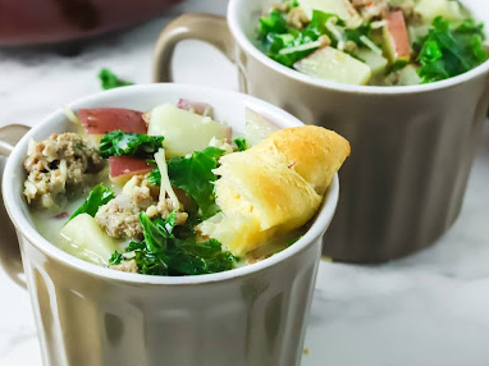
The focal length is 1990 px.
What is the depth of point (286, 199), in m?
0.661
